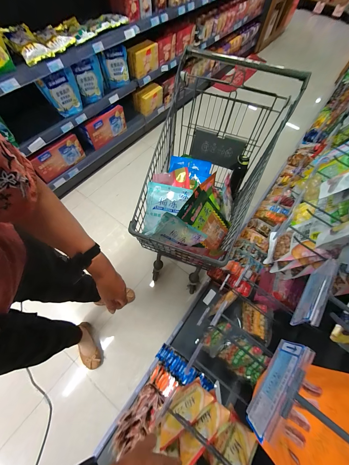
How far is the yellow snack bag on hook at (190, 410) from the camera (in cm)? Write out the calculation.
Opposite edges: (207, 391), (158, 449)
Real size: about 22.1 cm
Apparent size = sqrt((207 - 158)^2 + (449 - 391)^2) = 76 px
Focal length: about 180 px
Distance from the camera = focal length * real size / apparent size = 180 * 22.1 / 76 = 52.3 cm
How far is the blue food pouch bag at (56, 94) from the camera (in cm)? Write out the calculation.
Opposite edges: (52, 73), (70, 116)
Real size: about 30.6 cm
Apparent size = sqrt((70 - 52)^2 + (116 - 73)^2) = 47 px
Distance from the camera = focal length * real size / apparent size = 180 * 30.6 / 47 = 117.2 cm
